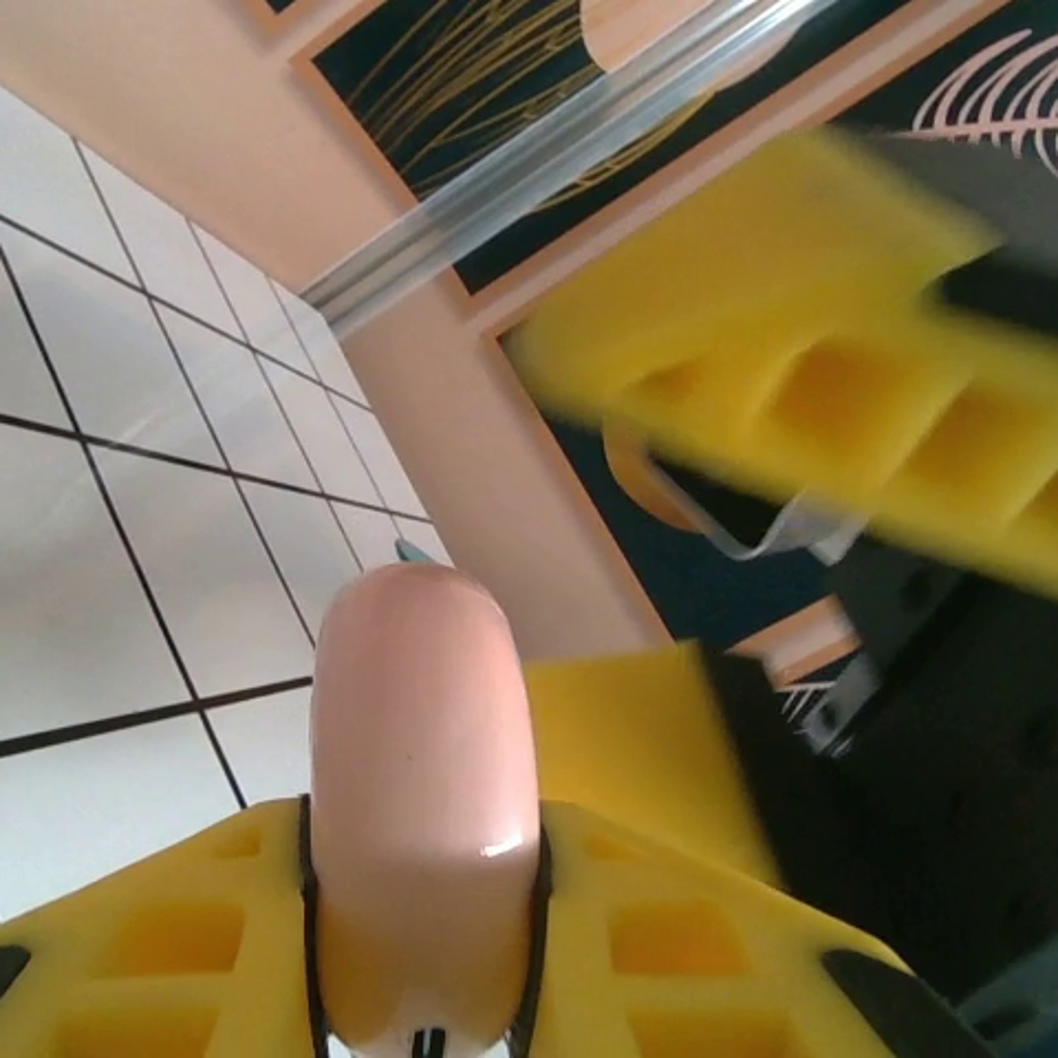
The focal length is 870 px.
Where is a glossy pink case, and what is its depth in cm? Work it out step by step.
Pixel: (426, 794)
Opposite edges: (311, 810), (538, 810)
Span in the image = 538 − 311 = 227 px
Physical span ≈ 2.0 cm
Depth = focal length × physical span / span in the image = 870 × 2.0 / 227 = 7.7 cm
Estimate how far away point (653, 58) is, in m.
0.67
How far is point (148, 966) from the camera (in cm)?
7.0
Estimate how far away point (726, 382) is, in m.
0.08
